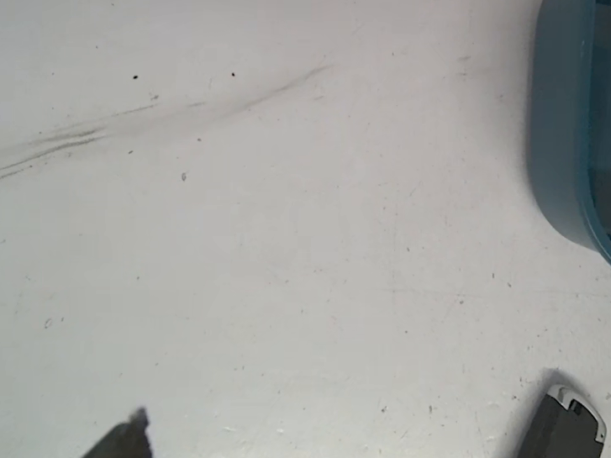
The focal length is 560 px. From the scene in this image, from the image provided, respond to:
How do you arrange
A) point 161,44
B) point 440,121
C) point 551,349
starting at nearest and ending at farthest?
point 161,44
point 440,121
point 551,349

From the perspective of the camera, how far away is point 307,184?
0.878 ft

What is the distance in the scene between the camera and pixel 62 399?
0.859 feet

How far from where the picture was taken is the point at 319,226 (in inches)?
10.69

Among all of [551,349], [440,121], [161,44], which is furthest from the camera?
[551,349]

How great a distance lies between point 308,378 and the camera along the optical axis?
281 millimetres

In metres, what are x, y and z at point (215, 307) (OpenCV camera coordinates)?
(-0.038, 0.030, 0.268)

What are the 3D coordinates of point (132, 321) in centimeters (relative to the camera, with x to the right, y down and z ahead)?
(-7.1, 3.4, 26.2)

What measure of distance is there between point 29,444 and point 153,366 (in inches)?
2.05

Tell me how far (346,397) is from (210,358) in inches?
2.62

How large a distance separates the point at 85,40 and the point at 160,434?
161mm

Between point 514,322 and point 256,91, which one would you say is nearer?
point 256,91

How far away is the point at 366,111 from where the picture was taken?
0.27m

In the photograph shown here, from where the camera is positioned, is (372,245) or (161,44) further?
(372,245)

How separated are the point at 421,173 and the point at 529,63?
82 mm

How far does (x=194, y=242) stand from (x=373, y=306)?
0.292ft

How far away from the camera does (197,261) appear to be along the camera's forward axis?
264 millimetres

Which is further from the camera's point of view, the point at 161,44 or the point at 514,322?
the point at 514,322

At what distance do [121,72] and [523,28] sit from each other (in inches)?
7.84

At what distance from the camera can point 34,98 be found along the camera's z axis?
0.24 m

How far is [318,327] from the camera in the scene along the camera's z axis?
27.8 cm

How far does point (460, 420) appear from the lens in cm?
29.9

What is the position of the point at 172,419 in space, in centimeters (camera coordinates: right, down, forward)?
(-5.5, 7.4, 27.2)
